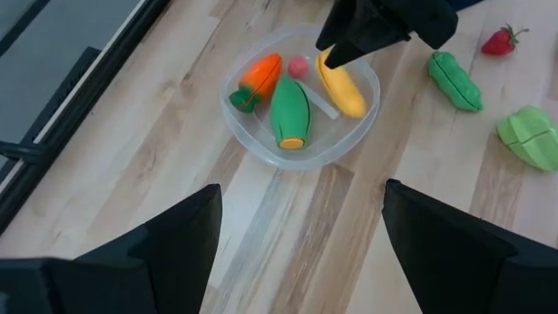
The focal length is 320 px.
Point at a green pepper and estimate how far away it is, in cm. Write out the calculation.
Position in the image: (453, 80)
Edges: (433, 54), (476, 111)
Apparent span = sqrt((476 - 433)^2 + (111 - 54)^2) = 71 px
Physical span ≈ 8.9 cm
Distance = focal length * physical span / apparent span = 320 * 8.9 / 71 = 40.1 cm
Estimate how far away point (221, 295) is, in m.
0.34
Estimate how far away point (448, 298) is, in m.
0.07
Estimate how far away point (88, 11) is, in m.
1.60
